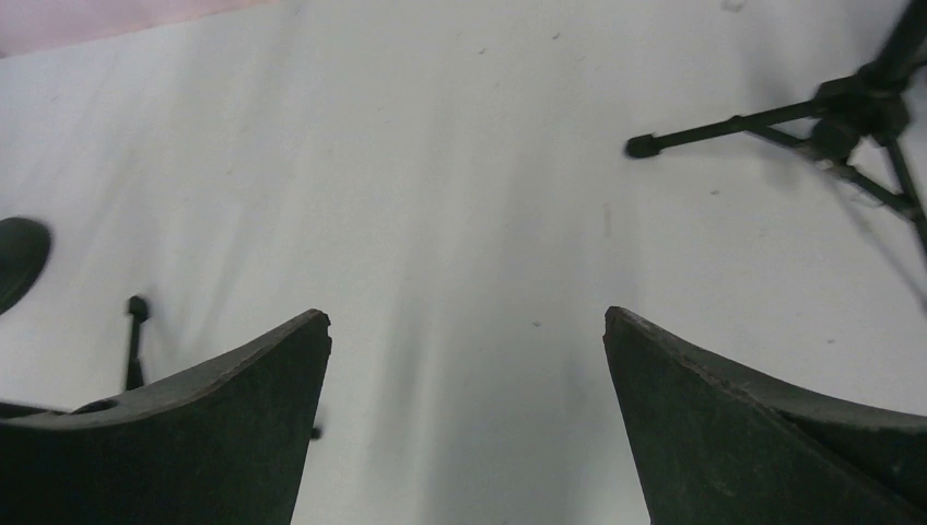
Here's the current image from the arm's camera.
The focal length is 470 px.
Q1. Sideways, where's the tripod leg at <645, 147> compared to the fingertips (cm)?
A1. I'd say 11.8 centimetres to the right.

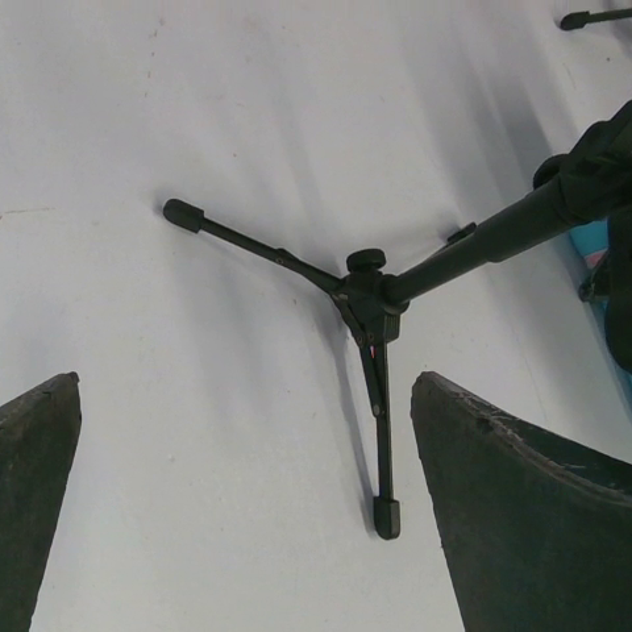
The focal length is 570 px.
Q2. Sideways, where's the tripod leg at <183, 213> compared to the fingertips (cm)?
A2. I'd say 3.4 centimetres to the left.

